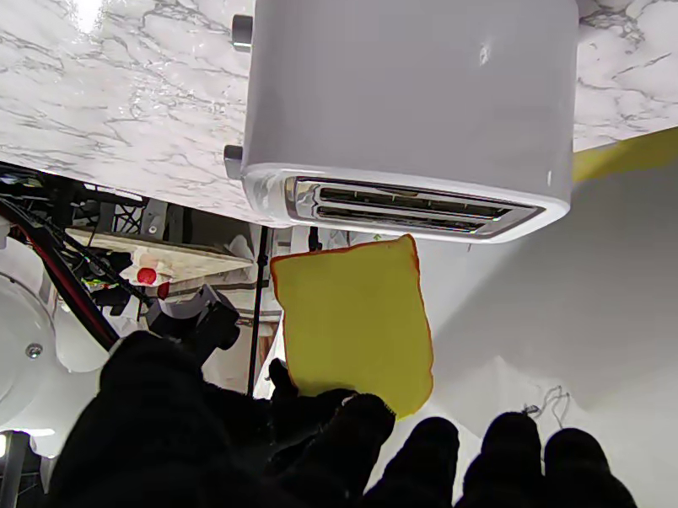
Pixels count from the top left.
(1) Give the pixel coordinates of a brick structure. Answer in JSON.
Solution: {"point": null}
(2) Is it the toaster at (407, 93) or pixel (586, 348) that's closer to the camera? Answer in JSON.
Solution: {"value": "toaster at (407, 93)"}
